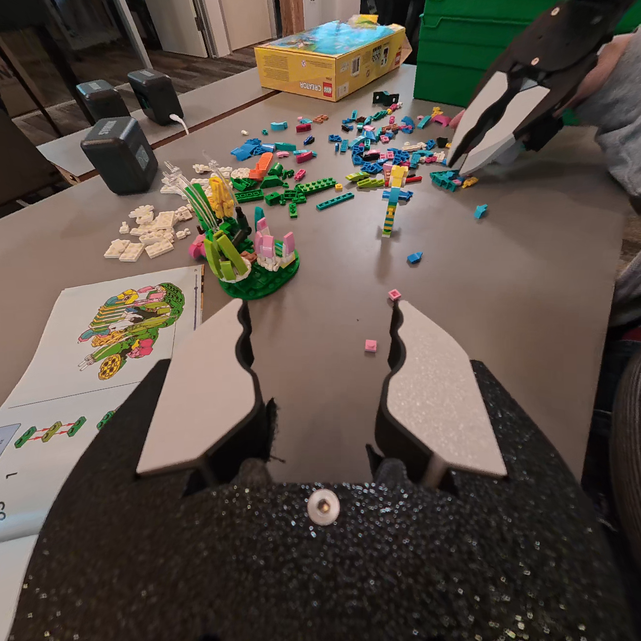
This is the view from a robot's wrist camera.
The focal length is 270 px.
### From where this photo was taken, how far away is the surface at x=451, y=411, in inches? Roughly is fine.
3 in

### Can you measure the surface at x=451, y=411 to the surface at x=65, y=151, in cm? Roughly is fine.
62 cm

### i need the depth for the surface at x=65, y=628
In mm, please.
38 mm

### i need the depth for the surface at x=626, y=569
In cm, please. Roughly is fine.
18 cm

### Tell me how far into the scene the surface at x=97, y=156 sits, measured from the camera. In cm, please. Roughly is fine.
30 cm

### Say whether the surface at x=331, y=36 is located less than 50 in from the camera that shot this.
yes

